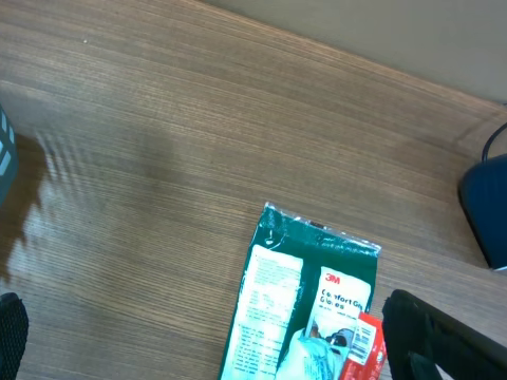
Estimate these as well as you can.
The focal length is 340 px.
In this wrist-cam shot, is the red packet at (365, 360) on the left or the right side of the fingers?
Right
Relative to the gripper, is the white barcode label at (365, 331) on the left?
No
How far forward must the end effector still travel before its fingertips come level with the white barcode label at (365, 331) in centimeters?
17 centimeters
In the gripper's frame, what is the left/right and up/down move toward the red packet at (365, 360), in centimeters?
Right 15 centimeters; down 22 centimeters
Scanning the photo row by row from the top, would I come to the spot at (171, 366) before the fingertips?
No
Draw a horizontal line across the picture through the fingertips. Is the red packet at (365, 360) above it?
No
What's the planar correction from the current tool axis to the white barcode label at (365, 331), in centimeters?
Right 16 centimeters; down 20 centimeters
